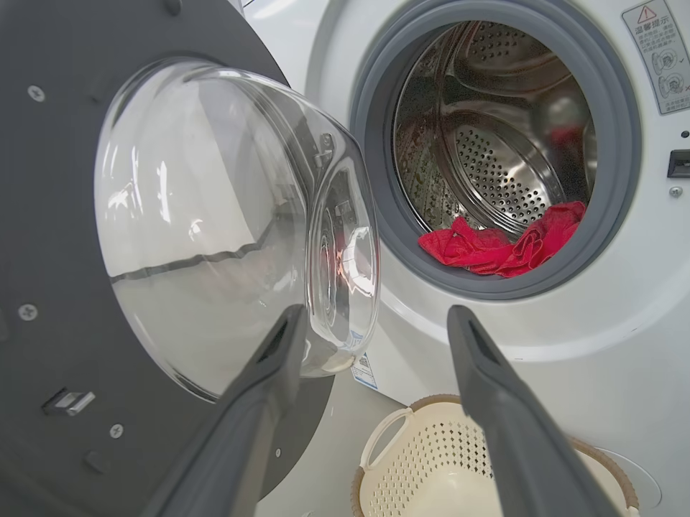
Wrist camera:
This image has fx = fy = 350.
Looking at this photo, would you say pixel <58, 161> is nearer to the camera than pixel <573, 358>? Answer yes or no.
Yes.
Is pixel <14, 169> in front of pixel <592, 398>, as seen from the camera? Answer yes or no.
Yes.
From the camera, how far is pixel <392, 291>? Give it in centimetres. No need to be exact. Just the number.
57
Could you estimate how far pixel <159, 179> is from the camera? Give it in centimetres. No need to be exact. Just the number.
22
